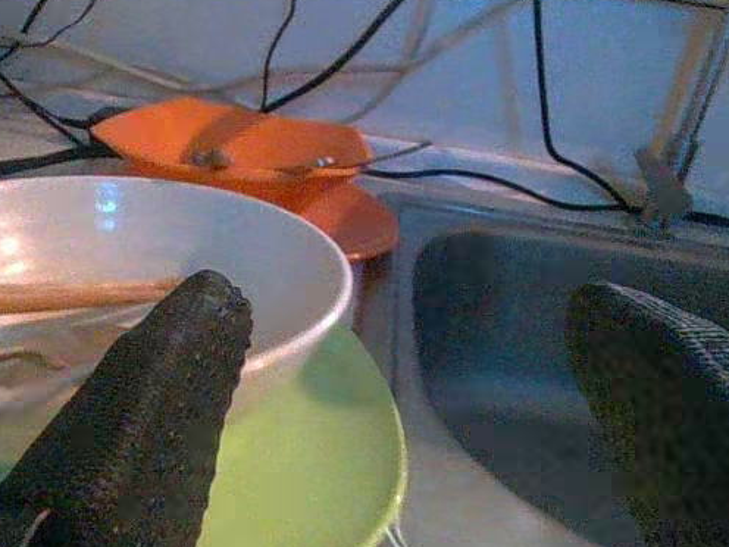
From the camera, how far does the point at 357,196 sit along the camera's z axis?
465mm

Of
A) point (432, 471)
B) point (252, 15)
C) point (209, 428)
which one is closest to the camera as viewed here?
point (209, 428)

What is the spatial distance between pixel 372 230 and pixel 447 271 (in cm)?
9.1

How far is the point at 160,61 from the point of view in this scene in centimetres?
53.7

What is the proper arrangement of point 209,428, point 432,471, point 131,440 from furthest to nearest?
1. point 432,471
2. point 209,428
3. point 131,440

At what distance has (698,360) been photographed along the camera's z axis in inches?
2.78

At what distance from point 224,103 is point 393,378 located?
0.363 m

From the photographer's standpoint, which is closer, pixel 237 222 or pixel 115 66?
pixel 237 222

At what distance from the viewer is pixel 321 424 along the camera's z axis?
0.224 meters

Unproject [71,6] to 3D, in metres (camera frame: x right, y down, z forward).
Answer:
(-0.265, -0.241, 0.525)

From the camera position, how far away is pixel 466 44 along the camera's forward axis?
1.667ft

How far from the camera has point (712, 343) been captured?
73 mm

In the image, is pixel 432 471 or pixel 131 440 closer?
pixel 131 440

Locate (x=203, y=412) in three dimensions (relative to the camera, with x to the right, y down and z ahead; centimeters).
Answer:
(-2.2, 1.9, 8.2)

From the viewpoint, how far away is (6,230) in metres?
0.226

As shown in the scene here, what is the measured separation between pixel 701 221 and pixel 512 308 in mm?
224

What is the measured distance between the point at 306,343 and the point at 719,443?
11.0 centimetres

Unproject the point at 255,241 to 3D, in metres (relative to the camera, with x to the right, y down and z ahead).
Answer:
(-0.046, -0.013, 0.249)

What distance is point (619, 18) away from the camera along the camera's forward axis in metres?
0.490

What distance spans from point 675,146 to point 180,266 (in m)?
0.446

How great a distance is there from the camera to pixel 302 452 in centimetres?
21.0

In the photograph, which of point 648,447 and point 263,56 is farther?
point 263,56

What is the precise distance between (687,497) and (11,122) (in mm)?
606
